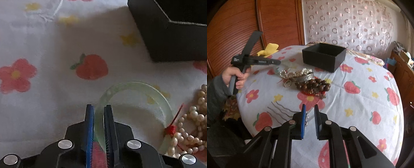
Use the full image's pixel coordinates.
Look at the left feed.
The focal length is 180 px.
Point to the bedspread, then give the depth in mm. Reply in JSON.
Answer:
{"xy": [31, 32], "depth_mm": 199}

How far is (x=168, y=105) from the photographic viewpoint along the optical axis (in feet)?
0.506

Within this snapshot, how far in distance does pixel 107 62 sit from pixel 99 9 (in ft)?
0.339

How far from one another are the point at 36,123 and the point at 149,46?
14.1 centimetres

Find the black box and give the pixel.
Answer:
[182,21]

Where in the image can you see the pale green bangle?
(138, 100)

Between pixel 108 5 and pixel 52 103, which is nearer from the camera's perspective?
pixel 52 103

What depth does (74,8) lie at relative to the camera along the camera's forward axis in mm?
236

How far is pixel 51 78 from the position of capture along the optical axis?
6.47 inches

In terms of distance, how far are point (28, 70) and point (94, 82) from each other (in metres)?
0.068

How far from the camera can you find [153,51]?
18.1 centimetres

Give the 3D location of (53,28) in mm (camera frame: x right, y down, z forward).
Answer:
(-62, -69, 206)

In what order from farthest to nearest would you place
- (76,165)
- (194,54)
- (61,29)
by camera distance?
1. (61,29)
2. (194,54)
3. (76,165)

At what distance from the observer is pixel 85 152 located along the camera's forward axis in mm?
79

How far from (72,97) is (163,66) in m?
0.104

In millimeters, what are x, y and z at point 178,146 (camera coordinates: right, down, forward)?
(64, 54, 134)

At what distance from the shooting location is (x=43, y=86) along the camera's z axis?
6.21 inches

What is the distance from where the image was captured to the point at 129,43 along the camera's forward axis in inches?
7.99

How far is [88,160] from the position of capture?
75 mm
